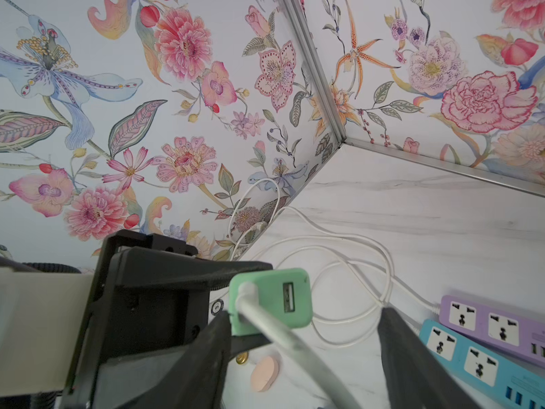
Before grasping the mint-green USB charger at pixel <280, 301>, what lateral and vertical alignment move is needed?
left by 10 mm, up by 1 mm
Depth of the mint-green USB charger at pixel <280, 301> from the viewer?
104 mm
